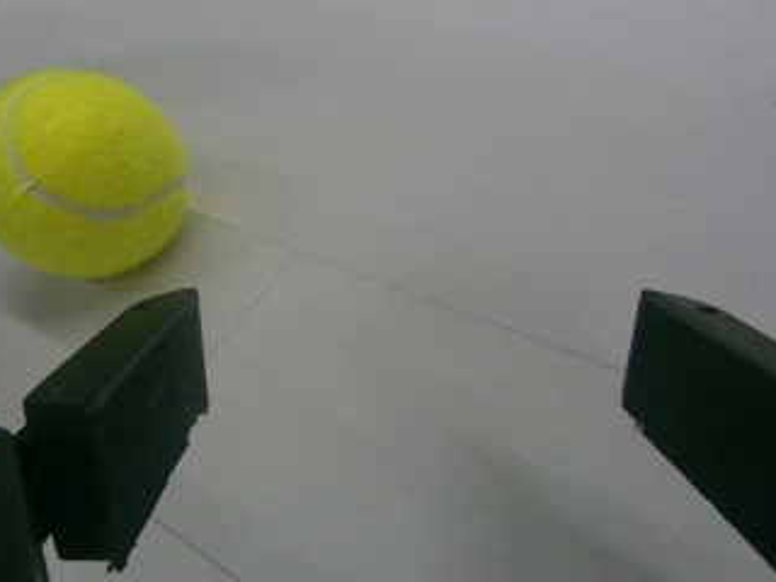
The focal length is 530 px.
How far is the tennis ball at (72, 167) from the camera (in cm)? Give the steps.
True size: about 6.2 cm
Edges: (72, 71), (72, 275)
Size in the image = 275 - 71 = 204 px
Depth = focal length * true size / size in the image = 530 * 6.2 / 204 = 16.1 cm
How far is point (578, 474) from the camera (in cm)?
12.9
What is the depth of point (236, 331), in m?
0.169
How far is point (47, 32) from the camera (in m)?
0.349
